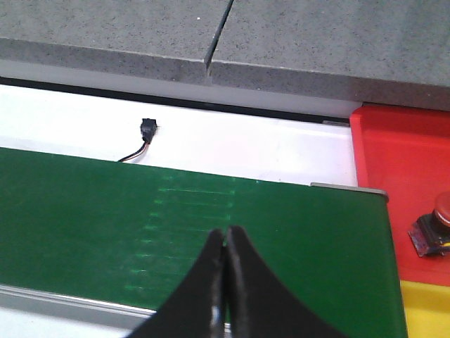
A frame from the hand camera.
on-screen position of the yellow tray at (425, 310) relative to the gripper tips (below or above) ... below
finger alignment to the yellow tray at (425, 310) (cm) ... right by 19.7; down by 18.9
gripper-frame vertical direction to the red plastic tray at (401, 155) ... down
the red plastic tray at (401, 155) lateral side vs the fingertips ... right
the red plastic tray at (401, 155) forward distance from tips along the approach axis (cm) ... 35.7
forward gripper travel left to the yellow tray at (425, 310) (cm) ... 17.6
